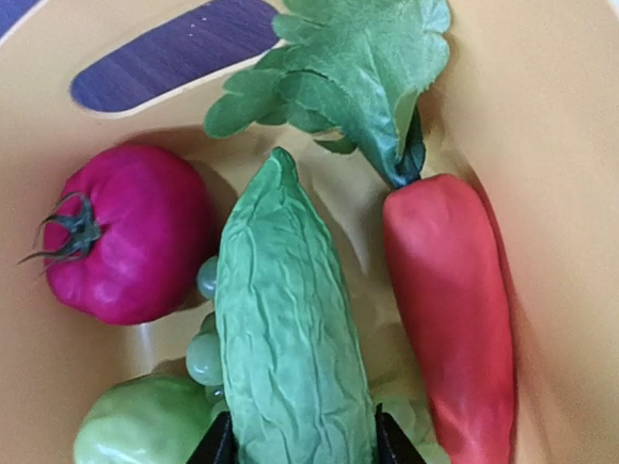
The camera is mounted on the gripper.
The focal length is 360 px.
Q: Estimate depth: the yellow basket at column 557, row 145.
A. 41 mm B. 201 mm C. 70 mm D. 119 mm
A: C
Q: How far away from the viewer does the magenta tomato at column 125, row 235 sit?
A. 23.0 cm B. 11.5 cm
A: B
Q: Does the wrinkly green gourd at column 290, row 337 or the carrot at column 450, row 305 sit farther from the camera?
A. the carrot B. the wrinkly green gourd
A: A
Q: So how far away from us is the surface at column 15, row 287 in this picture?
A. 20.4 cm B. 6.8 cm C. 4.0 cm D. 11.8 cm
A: D
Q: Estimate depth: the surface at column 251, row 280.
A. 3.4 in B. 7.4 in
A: A
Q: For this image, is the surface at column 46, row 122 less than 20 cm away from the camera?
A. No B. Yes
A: B
